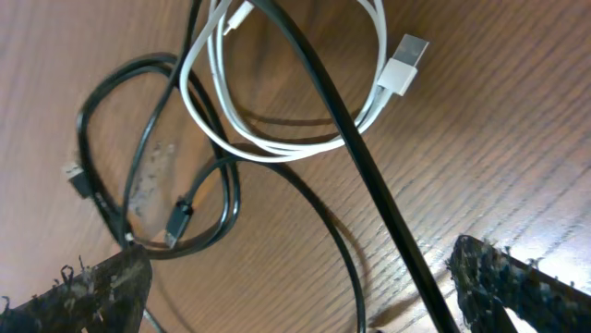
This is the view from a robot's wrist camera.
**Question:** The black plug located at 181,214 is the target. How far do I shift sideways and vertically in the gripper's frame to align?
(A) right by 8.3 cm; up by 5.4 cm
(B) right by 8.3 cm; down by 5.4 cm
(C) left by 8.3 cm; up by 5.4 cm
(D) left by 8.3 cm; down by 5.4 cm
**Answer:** D

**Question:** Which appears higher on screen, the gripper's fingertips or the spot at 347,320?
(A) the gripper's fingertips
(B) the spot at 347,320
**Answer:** A

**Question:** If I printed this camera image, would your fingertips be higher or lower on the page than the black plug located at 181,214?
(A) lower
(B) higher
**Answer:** A

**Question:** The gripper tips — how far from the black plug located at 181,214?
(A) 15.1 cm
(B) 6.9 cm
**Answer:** A

